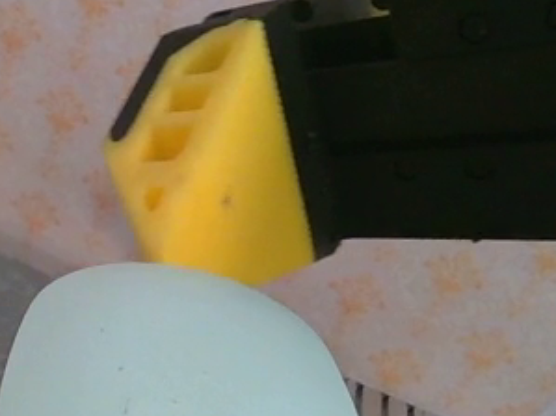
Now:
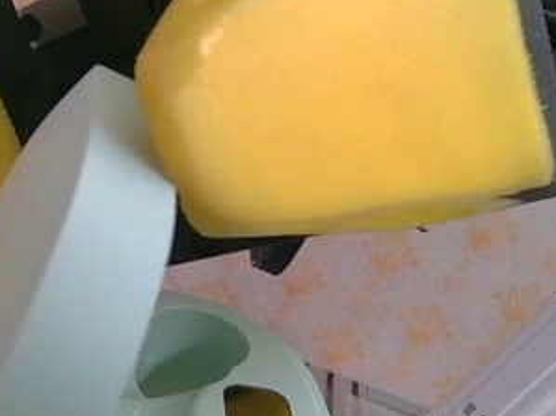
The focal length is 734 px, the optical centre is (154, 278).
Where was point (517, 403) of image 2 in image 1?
out of view
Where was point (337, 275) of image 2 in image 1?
[397, 295]
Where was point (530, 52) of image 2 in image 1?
moved
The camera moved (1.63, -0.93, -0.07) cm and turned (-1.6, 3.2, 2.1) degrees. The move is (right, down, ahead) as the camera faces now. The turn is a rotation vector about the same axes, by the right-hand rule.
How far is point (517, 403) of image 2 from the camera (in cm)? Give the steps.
Same point in image 1: out of view, so can't triangulate
Estimated depth ≈ 42.3 cm
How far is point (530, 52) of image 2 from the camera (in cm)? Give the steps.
Same point in image 1: it moved, so can't triangulate
Estimated depth ≈ 6.3 cm
